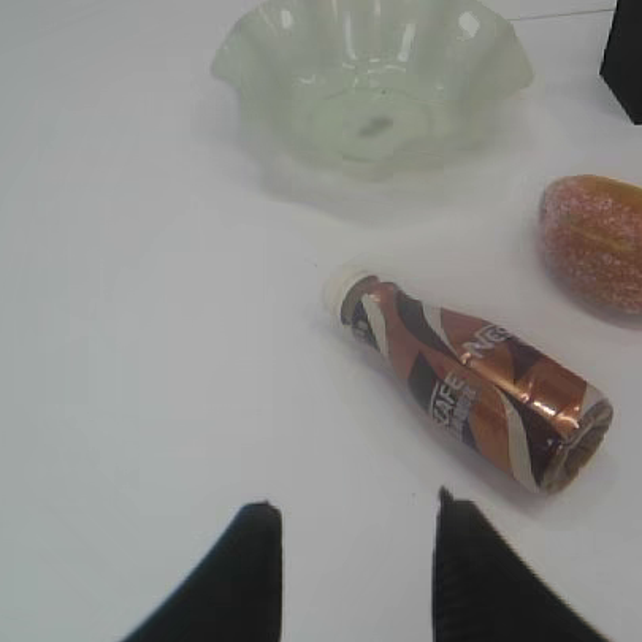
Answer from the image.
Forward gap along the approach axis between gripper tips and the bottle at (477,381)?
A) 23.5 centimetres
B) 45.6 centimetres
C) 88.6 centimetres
A) 23.5 centimetres
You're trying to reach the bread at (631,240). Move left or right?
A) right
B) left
A) right
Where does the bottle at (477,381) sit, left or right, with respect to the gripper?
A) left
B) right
B) right
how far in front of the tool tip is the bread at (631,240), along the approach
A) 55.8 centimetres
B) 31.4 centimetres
B) 31.4 centimetres
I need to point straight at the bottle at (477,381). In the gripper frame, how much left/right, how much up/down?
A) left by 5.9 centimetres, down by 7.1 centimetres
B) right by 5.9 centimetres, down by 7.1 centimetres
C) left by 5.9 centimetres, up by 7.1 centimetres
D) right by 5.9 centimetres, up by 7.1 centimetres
B) right by 5.9 centimetres, down by 7.1 centimetres
